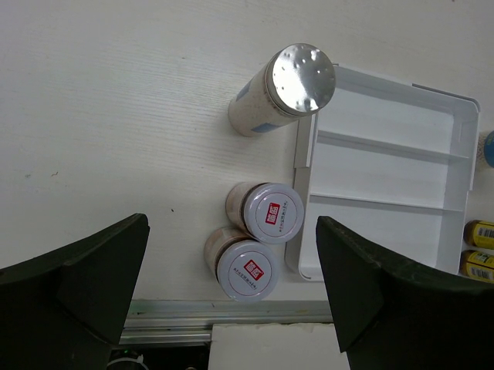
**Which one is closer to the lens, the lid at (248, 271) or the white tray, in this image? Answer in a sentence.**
The lid sits closer.

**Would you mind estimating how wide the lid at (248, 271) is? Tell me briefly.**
Approximately 0.062 meters.

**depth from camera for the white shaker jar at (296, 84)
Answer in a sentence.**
Its depth is about 0.242 meters.

